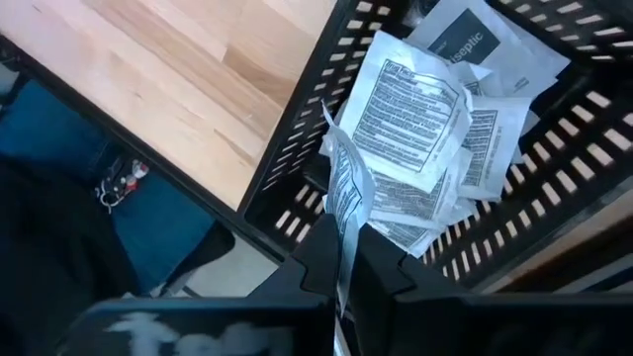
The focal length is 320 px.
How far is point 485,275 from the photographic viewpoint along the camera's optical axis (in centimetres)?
13.6

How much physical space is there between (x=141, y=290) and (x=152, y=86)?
577mm

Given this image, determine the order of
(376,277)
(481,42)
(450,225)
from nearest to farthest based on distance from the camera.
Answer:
(376,277) < (481,42) < (450,225)

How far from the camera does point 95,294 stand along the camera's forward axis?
56.8cm

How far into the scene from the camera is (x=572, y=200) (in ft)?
0.376

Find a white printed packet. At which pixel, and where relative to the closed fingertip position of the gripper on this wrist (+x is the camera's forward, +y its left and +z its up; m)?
[348,214], offset (-0.010, 0.000, 0.007)

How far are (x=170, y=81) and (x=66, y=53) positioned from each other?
0.092 metres

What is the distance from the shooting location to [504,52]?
0.131 metres

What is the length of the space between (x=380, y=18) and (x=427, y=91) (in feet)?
0.122

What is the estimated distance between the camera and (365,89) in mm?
135

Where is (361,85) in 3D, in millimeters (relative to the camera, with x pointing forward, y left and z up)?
(135, -19, 38)

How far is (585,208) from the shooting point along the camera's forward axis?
0.109 m

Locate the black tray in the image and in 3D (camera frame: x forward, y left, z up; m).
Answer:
(296, 148), at (0.160, 0.009, 0.014)

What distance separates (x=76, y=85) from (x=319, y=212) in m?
0.211

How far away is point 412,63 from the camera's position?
127 mm

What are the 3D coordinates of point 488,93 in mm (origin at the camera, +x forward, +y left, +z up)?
(123, -66, 32)

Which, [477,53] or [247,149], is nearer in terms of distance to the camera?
[477,53]

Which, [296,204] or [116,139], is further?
[116,139]

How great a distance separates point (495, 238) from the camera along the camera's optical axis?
0.139 metres
